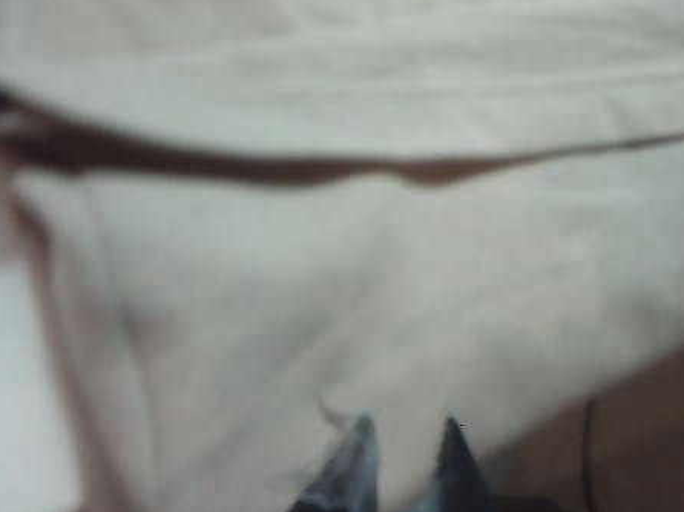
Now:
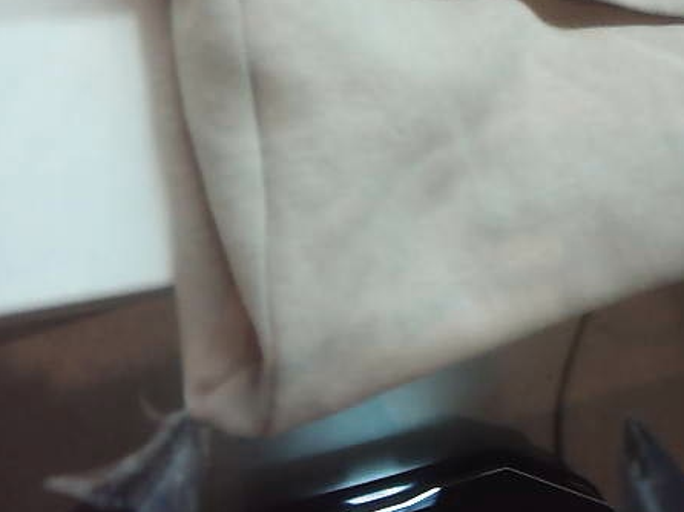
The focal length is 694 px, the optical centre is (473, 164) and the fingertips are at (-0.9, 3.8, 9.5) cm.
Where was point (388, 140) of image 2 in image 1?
[267, 341]
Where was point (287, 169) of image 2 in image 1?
[168, 395]
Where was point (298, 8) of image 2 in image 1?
[163, 243]
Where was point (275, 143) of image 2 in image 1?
[153, 374]
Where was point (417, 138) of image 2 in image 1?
[297, 332]
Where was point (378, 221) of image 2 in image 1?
[266, 420]
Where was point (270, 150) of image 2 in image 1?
[150, 382]
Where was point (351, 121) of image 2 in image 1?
[228, 335]
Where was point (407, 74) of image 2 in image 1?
[279, 275]
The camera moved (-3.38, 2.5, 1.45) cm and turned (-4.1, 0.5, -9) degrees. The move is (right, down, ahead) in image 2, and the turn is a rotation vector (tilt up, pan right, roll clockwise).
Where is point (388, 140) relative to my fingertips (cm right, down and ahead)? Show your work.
In image 1: (267, 341)
Lens distortion: small
Without the rotation = (267, 341) rotated by (4.1, -0.5, 9) degrees = (242, 255)
Disparity in x = 242 - 388 = -146 px
Pixels from centre = 242 - 473 = -231 px
Depth = (focal length * move right - pixels from centre * move ahead) / disparity = (694 * (-3.38) - (-231) * 1.45) / (-146) = (-2345.72 - (-334.95)) / (-146) = -2010.77 / (-146) = 13.8 cm
Right of the camera = (x - centre x) * depth / focal length = (388 - 473) * 13.8 / 694 = -1.7 cm
Down from the camera = (y - centre y) * depth / focal length = (140 - 164) * 13.8 / 694 = -0.5 cm
Offset = (right, down, depth) - fingertips = (-1.7, -0.5, 13.8) - (-0.9, 3.8, 9.5) = (-0.8, -4.3, 4.3) cm
Between the fingers? no
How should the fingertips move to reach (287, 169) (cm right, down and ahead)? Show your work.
In image 1: (168, 395)
Lens distortion: small
Without the rotation = (168, 395) rotated by (4.1, -0.5, 9) degrees = (138, 292)
Disparity in x = 138 - 287 = -149 px
Pixels from centre = 138 - 473 = -335 px
Depth = (focal length * move right - pixels from centre * move ahead) / disparity = (694 * (-3.38) - (-335) * 1.45) / (-149) = (-2345.72 - (-485.75)) / (-149) = -1859.97 / (-149) = 12.5 cm
Right of the camera = (x - centre x) * depth / focal length = (287 - 473) * 12.5 / 694 = -3.4 cm
Down from the camera = (y - centre y) * depth / focal length = (169 - 164) * 12.5 / 694 = 0.1 cm
Offset = (right, down, depth) - fingertips = (-3.4, 0.1, 12.5) - (-0.9, 3.8, 9.5) = (-2.5, -3.7, 3.0) cm
Between the fingers? no
